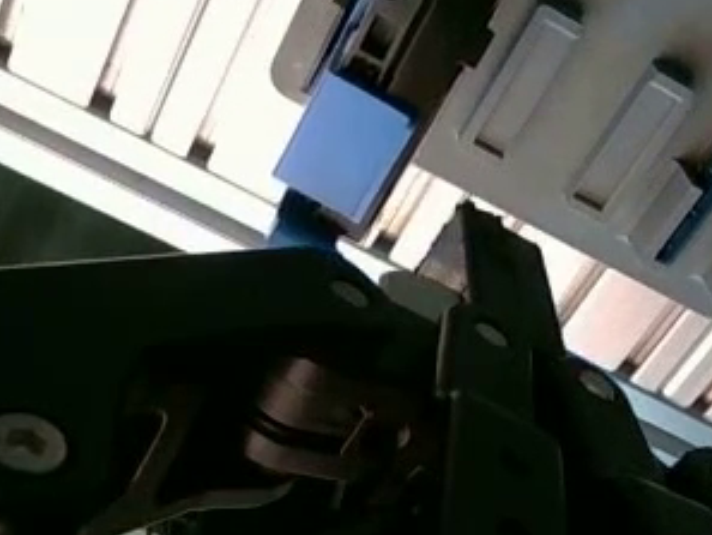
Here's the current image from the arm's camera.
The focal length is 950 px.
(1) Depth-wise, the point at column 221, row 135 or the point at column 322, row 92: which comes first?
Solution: The point at column 322, row 92.
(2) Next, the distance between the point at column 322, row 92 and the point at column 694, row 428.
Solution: About 11.1 inches.
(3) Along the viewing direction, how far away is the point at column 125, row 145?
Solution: About 14.5 inches.
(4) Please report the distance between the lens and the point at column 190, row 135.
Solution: About 14.4 inches.
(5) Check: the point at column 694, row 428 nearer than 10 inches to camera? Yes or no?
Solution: No.
